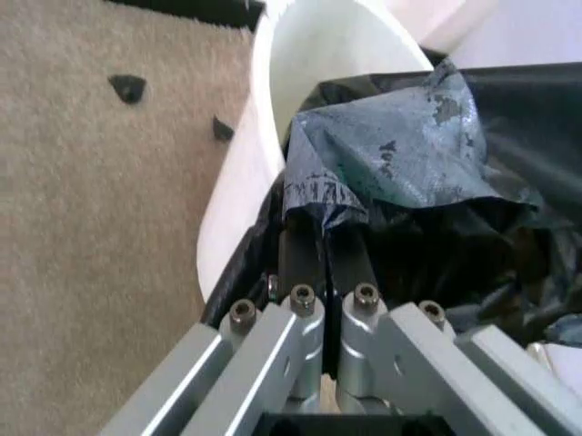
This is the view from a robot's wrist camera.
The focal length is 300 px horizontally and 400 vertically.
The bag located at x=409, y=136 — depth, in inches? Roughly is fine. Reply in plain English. The camera is separated from the bag located at x=409, y=136 by 5 in.
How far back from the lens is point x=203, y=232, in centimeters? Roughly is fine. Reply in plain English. Seen from the camera, point x=203, y=232 lies at a depth of 37 cm.
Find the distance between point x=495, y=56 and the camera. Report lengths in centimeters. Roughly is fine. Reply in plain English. The estimated depth of point x=495, y=56 from the camera is 81 cm.
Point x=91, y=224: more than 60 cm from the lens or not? no
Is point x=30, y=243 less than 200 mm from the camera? no
